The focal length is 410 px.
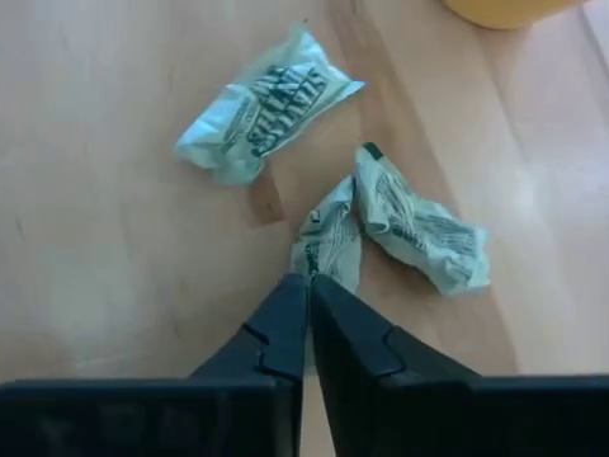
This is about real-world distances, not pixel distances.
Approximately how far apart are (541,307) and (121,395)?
139mm

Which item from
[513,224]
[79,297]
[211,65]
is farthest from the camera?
[513,224]

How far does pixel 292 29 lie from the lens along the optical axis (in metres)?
0.128

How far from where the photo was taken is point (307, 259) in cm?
11.4

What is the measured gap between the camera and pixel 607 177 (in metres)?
0.157

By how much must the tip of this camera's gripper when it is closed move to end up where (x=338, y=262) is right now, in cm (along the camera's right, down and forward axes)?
(0.6, -0.9, 0.7)

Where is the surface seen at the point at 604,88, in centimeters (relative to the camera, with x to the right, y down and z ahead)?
(11.5, -5.4, 16.6)

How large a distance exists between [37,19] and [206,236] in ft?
0.249

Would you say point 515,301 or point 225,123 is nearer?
point 225,123

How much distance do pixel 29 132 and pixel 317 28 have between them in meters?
0.091

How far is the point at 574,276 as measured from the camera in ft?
0.472

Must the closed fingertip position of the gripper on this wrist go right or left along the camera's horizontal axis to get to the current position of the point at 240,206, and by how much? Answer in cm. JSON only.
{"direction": "left", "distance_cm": 2.1}

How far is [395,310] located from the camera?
0.402 feet

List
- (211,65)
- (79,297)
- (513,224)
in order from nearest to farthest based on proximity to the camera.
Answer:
1. (79,297)
2. (211,65)
3. (513,224)

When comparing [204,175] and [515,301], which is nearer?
[204,175]

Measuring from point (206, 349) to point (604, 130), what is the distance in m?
0.163

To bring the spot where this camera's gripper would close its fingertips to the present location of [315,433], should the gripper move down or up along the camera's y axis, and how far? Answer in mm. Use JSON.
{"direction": "down", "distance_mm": 36}

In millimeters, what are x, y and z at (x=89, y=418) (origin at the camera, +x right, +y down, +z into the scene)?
(-18, 16, 34)

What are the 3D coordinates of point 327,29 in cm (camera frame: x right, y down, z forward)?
(0.7, -6.4, 13.4)

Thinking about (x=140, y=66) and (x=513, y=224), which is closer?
(x=140, y=66)

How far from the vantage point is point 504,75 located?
0.500 feet

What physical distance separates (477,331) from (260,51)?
10.8 cm

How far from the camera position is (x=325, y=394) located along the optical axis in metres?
0.092

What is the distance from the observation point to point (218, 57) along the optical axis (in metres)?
0.121

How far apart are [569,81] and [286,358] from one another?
0.523 feet

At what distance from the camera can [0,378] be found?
3.56 inches

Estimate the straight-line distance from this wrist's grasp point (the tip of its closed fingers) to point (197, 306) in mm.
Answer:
31
